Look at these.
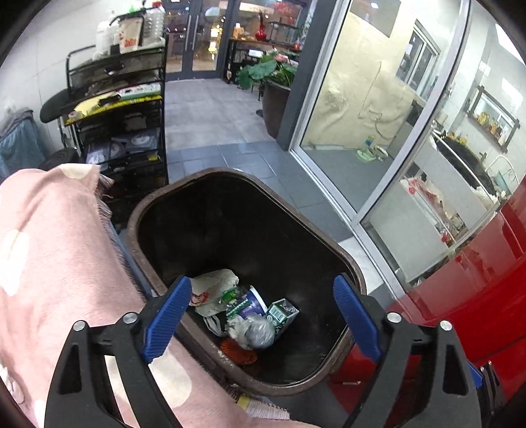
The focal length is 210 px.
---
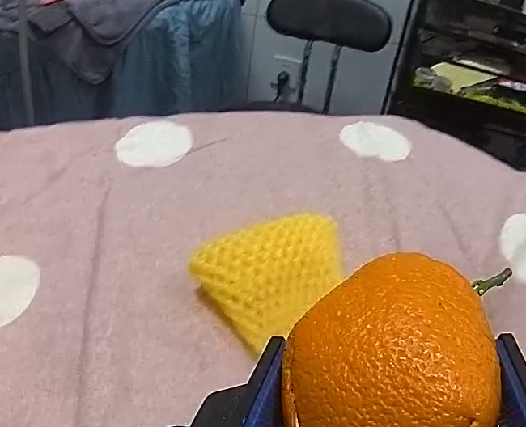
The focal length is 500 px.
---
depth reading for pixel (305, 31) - 1.16 m
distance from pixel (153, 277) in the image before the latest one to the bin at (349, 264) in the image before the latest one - 0.24 m
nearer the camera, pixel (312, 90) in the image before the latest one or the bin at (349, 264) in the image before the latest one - the bin at (349, 264) in the image before the latest one
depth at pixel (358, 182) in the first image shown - 1.48 m
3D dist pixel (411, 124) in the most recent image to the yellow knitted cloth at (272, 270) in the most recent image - 0.28 m
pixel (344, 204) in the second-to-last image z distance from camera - 1.26 m
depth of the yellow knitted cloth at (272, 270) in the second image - 0.29 m
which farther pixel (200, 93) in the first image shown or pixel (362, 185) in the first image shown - pixel (200, 93) in the first image shown
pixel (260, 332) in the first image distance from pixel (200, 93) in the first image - 3.30 m
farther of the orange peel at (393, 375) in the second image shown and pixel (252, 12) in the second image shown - pixel (252, 12) in the second image shown
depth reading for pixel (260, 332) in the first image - 0.35 m
